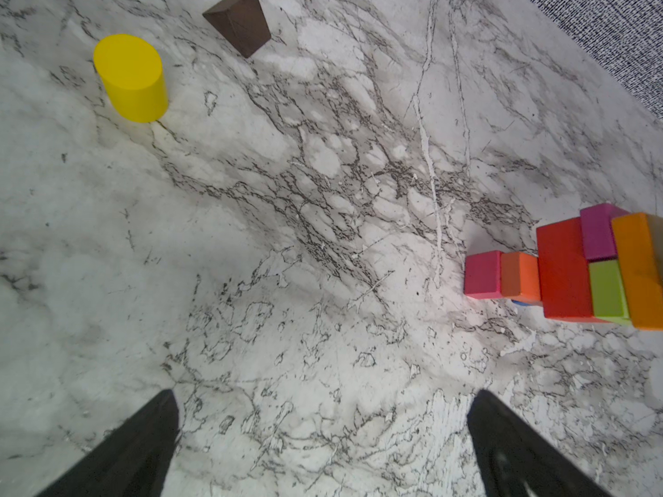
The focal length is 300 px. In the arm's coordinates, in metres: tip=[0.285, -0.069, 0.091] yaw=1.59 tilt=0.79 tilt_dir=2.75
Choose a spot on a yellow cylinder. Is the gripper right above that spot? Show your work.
Yellow cylinder: at (132, 84)
Spot straight below the gripper: (263, 368)
Offset right in the picture ≈ -0.077 m
Offset up in the picture ≈ 0.133 m
Picture right, in the arm's axes = (cos(yaw), sin(yaw)) = (cos(1.59), sin(1.59)) = (-0.019, 1.000)
Picture up, in the arm's axes = (-sin(yaw), cos(yaw)) = (-1.000, -0.019)
Move = offset right · picture right + offset up · picture up = -0.077 · (-0.019, 1.000) + 0.133 · (-1.000, -0.019) = (-0.132, -0.080) m
Target = tip + move = (0.285, -0.069) + (-0.132, -0.080) = (0.153, -0.149) m
Distance to move = √((-0.132)² + (-0.080)²) = 0.154 m
Lined up (within 0.02 m)? 0.154 ≥ 0.02, so no
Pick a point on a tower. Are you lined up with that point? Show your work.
Tower: at (564, 269)
Spot straight below the gripper: (263, 368)
Offset right in the picture ≈ 0.179 m
Offset up in the picture ≈ 0.053 m
Picture right, in the arm's axes = (cos(yaw), sin(yaw)) = (cos(1.59), sin(1.59)) = (-0.019, 1.000)
Picture up, in the arm's axes = (-sin(yaw), cos(yaw)) = (-1.000, -0.019)
Move = offset right · picture right + offset up · picture up = 0.179 · (-0.019, 1.000) + 0.053 · (-1.000, -0.019) = (-0.056, 0.178) m
Target = tip + move = (0.285, -0.069) + (-0.056, 0.178) = (0.229, 0.109) m
Distance to move = √((-0.056)² + 0.178²) = 0.187 m
Lined up (within 0.02 m)? 0.187 ≥ 0.02, so no
